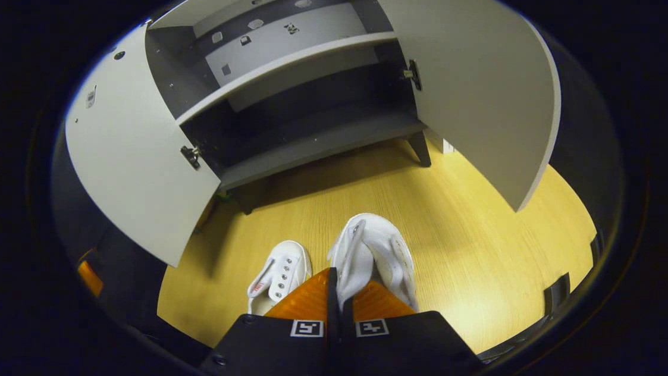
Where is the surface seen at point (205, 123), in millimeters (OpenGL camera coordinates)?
(-333, 187, -380)

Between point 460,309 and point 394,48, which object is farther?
point 394,48

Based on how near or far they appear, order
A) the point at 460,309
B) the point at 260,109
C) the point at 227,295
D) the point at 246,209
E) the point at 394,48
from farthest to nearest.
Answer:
the point at 260,109, the point at 246,209, the point at 227,295, the point at 394,48, the point at 460,309

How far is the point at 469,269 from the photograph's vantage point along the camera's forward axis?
205 millimetres

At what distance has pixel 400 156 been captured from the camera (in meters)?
0.458

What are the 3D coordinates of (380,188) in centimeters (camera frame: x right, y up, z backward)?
(10.0, -0.2, -39.7)

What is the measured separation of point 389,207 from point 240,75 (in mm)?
602

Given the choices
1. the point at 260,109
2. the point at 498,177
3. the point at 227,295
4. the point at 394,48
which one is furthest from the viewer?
the point at 260,109

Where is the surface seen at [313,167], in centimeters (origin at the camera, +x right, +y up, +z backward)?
(-6.0, 6.7, -54.3)

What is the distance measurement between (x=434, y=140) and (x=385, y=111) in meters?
0.161

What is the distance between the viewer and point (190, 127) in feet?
1.055

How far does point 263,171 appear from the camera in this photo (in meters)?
0.360

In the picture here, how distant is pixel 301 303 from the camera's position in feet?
0.292

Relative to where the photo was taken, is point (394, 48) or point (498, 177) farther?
point (394, 48)

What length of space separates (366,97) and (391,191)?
0.353 metres

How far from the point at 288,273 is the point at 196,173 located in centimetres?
29.4

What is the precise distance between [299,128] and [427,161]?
0.336 metres

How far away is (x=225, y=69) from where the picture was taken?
1.350 ft

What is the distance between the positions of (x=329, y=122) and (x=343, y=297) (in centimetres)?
43.0

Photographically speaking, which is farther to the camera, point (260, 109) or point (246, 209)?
point (260, 109)

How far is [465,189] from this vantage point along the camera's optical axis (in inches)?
12.39

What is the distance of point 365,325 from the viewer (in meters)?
0.063

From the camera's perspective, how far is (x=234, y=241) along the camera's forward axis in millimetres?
410
